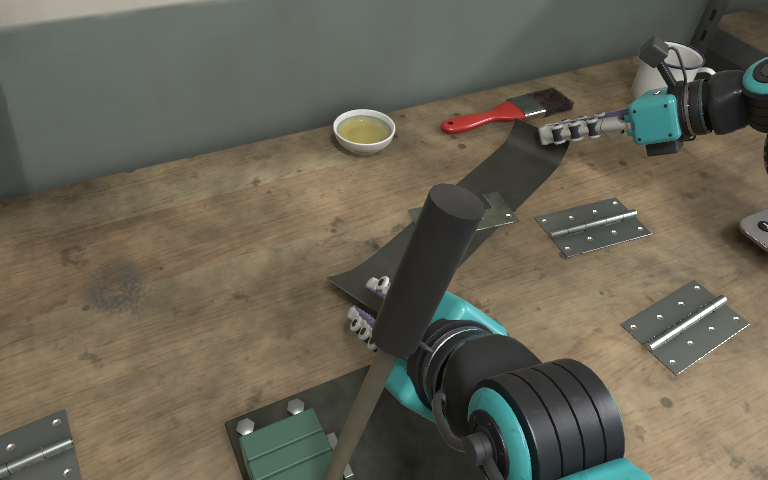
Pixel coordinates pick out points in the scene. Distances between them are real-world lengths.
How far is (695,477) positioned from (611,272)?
9.32 inches

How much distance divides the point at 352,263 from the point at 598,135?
35.7 cm

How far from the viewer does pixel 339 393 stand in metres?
0.531

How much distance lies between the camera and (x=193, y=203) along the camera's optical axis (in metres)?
0.715

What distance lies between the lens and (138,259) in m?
0.646

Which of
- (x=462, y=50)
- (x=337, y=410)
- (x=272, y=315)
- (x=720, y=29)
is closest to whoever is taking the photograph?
(x=337, y=410)

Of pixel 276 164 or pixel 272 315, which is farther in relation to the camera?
pixel 276 164

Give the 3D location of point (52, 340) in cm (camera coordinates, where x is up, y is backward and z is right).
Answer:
(-9.6, -56.6, -31.8)

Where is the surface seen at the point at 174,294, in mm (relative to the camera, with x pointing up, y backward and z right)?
(-57, -615, -218)

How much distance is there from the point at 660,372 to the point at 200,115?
0.605m

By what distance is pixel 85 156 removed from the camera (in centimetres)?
71.4

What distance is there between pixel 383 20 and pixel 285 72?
0.147 metres

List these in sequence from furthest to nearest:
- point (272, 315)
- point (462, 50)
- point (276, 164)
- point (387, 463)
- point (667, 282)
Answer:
point (462, 50) > point (276, 164) > point (667, 282) > point (272, 315) > point (387, 463)

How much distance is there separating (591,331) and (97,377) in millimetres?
485

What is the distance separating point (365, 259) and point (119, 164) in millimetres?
341

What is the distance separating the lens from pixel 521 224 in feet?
2.376

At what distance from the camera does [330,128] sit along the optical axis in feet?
2.768

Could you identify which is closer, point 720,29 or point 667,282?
point 667,282

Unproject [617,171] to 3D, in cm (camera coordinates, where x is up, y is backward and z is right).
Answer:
(9.4, -81.3, 32.2)

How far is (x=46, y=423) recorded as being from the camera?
19.89 inches

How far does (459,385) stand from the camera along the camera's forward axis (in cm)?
34.7

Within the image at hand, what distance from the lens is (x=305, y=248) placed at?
673mm

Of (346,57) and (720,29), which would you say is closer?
(346,57)
